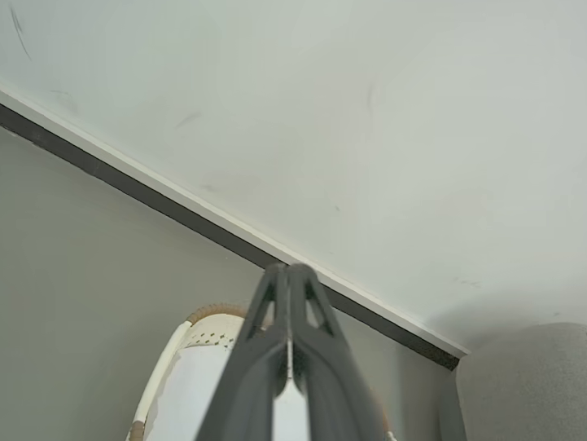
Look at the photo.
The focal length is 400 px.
Is pixel <318, 18> in excess of 100 centimeters from the lens? Return a boolean.
Answer: False
Is pixel <561, 67> in excess of 90 centimeters from the lens? Return a boolean.
Answer: False
Is pixel <39, 244> in excess of 20 centimeters from the lens? Return a boolean.
Answer: True
Is pixel <380, 240> in excess of 120 centimeters from the lens? Return a boolean.
Answer: False
Is pixel <244, 108> in excess of 90 centimeters from the lens? Return a boolean.
Answer: False
Is pixel <189, 412> in excess of 30 centimeters from the lens? Return a boolean.
Answer: True
